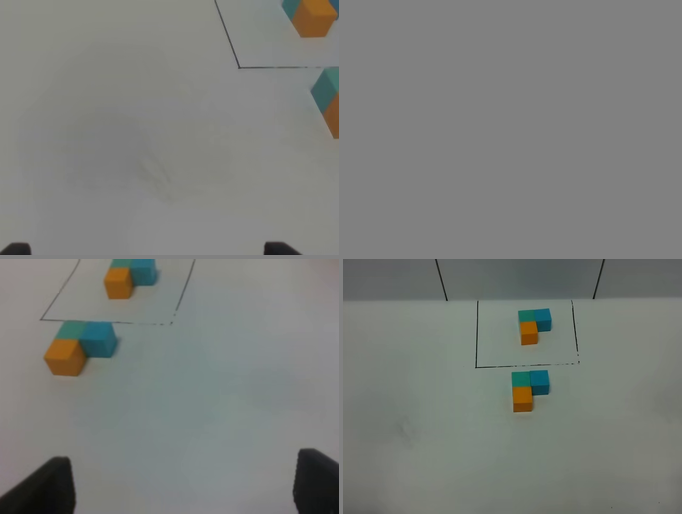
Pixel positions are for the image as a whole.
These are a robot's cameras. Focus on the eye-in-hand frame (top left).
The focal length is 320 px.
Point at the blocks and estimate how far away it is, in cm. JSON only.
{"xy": [336, 104], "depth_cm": 32.7}
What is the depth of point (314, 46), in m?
0.415
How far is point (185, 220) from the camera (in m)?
0.267
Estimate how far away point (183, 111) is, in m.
0.336
